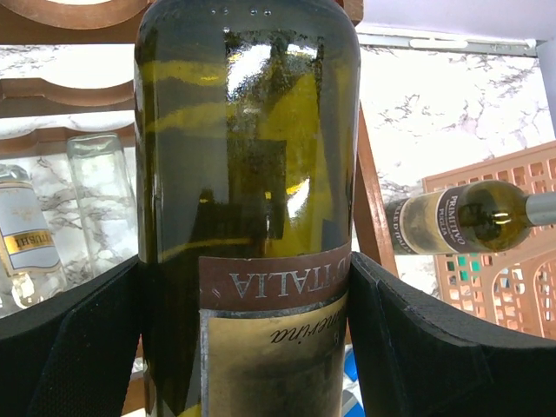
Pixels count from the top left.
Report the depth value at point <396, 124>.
about 0.586 metres
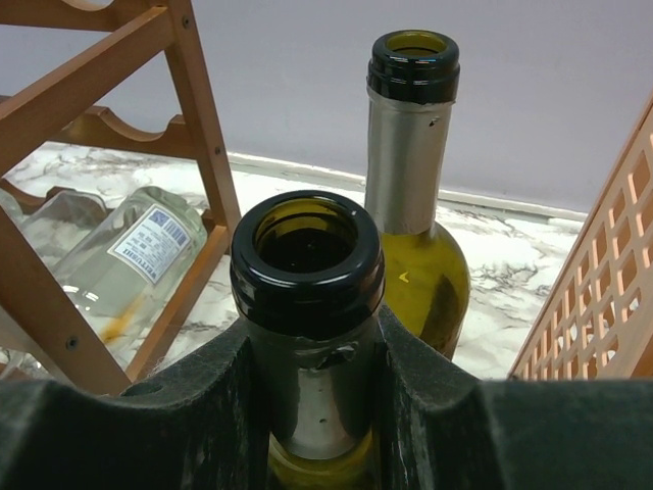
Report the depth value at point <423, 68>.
about 0.129 metres
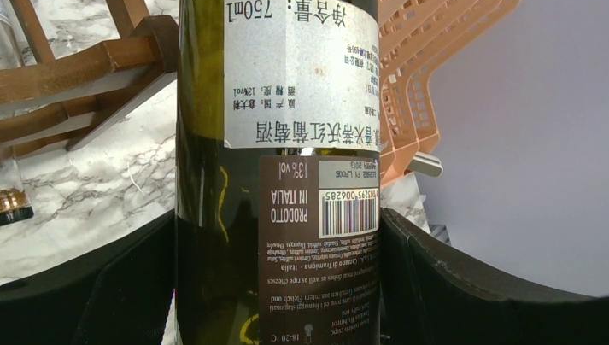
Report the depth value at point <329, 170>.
about 0.107 metres
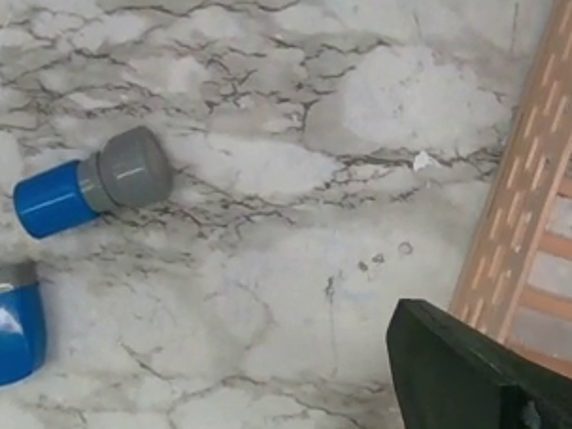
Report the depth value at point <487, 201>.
about 0.351 metres
